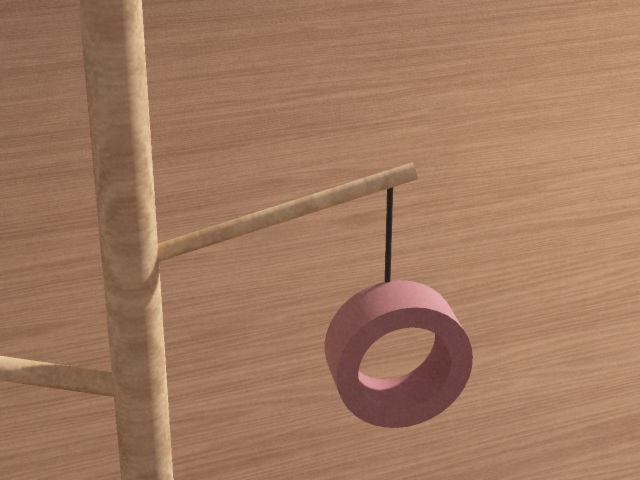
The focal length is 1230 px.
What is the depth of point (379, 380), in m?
0.43
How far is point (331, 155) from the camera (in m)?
1.18
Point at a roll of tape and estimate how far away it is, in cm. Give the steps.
Position in the image: (412, 388)
Edges: (359, 292), (433, 416)
Size in pixels = √((433 − 359)² + (416 − 292)²) = 144 px
True size ≈ 5.0 cm
Distance = focal length × true size / size in pixels = 1230 × 5.0 / 144 = 42.7 cm
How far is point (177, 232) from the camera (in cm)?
103.0
